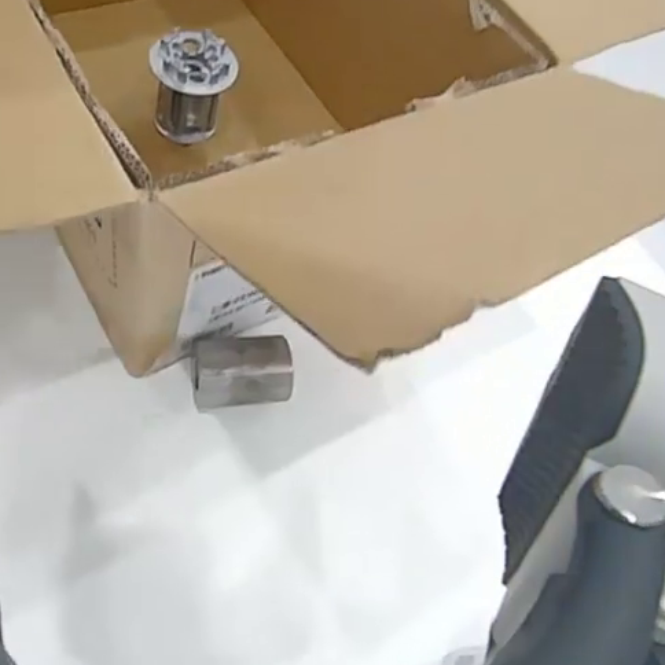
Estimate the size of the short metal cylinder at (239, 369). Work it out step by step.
Physical size ≈ 5.4 cm
Endpoints: (192, 375), (293, 363)
Size in the image = √((293 − 192)² + (375 − 363)²) = 102 px
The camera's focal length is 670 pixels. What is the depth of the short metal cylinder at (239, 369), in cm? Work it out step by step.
Depth = focal length × physical size ÷ size in the image = 670 × 5.4 ÷ 102 = 35.5 cm
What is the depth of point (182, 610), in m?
0.318
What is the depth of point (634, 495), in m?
0.075
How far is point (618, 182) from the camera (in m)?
0.234
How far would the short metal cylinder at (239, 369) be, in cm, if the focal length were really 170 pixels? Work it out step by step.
Depth = focal length × physical size ÷ size in the image = 170 × 5.4 ÷ 102 = 9.0 cm
